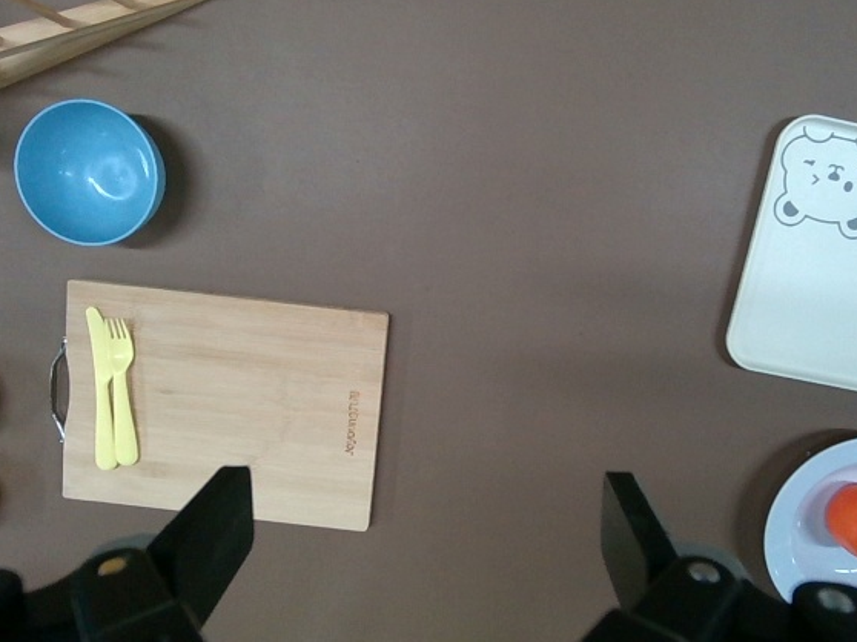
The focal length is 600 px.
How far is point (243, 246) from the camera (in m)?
0.610
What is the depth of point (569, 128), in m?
0.598
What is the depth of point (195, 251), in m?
0.611
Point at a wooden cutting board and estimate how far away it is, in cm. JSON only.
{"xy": [268, 387], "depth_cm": 61.8}
